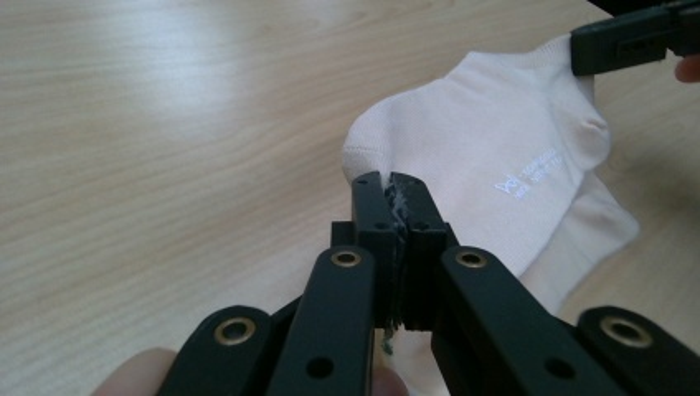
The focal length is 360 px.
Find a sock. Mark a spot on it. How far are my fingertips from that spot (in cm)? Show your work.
Where the fingertips would meet: pixel (380, 221), depth ≈ 11.4 cm
Sock: pixel (494, 132), depth ≈ 14.9 cm
Ahead = object depth - fingertip depth = 14.9 - 11.4 = 3.5 cm
Right of the fingertips ≈ 5.0 cm
Down from the fingertips ≈ -3.5 cm
Total distance = √(ahead² + right² + down²) = √(3.5² + 5.0² + (-3.5)²) = 7.0 cm
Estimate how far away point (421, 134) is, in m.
0.136
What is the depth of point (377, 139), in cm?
11.7
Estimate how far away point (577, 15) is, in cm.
41.6
